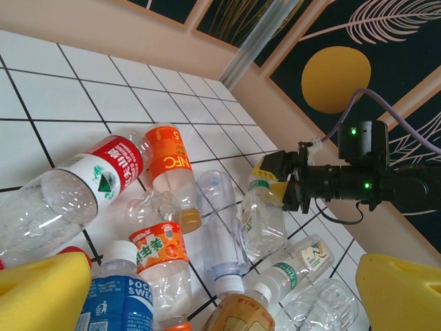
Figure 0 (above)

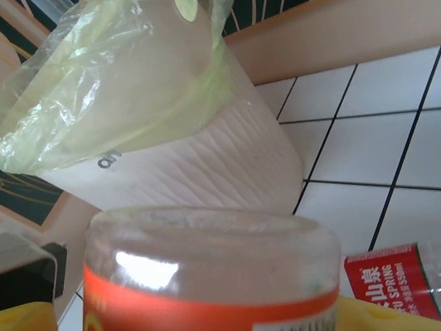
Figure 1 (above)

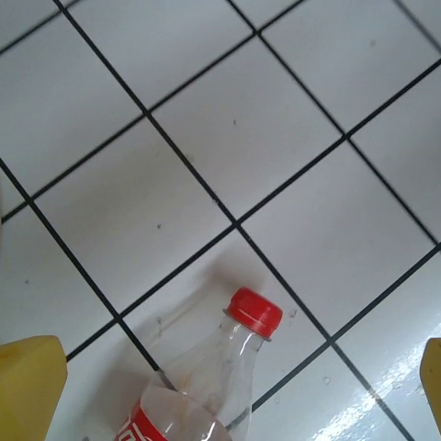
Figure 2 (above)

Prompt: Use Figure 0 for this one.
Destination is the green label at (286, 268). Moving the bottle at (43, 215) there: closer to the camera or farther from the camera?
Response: farther

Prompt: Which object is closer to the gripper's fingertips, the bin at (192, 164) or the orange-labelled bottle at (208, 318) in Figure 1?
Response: the orange-labelled bottle

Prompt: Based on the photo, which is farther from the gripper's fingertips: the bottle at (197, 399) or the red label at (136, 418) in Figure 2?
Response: the bottle

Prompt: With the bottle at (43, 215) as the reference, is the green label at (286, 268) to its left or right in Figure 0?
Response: right

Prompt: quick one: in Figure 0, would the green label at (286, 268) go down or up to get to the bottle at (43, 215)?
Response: up

